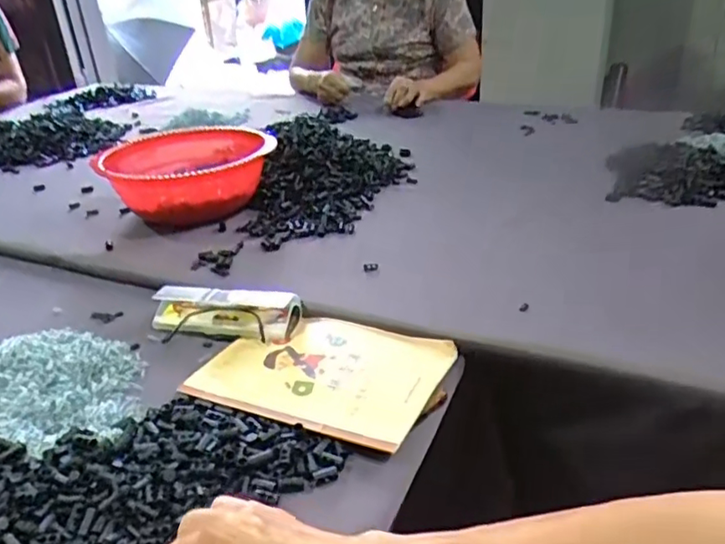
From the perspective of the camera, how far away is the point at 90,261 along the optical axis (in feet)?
2.555

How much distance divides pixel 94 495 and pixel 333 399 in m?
0.190

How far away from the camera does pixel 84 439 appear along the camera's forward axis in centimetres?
46.4

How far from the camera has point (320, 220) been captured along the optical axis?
2.638ft

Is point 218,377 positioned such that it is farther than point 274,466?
Yes

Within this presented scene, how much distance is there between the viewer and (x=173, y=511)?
0.416m

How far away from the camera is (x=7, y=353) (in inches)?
22.83

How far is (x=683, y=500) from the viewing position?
331mm

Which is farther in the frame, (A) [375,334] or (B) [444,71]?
(B) [444,71]

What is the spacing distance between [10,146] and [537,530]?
1256 millimetres

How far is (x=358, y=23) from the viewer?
163.4cm

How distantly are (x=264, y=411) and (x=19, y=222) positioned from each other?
64.9 cm

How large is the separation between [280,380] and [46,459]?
18.8 cm

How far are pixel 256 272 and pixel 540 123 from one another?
2.487 ft

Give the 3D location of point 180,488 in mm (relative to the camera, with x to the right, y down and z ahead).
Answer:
(-129, 153, 428)

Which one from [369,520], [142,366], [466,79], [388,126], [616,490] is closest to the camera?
[369,520]

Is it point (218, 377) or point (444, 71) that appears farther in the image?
point (444, 71)

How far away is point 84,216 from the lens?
922 millimetres

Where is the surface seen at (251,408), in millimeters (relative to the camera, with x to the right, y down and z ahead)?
(-93, 114, 507)

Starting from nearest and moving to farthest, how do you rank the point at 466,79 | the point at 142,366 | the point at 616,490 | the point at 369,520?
the point at 369,520
the point at 616,490
the point at 142,366
the point at 466,79

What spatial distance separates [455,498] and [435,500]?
17mm

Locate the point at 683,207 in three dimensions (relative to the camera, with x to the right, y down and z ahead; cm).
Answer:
(42.8, -8.5, 80.9)

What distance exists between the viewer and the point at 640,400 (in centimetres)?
50.2
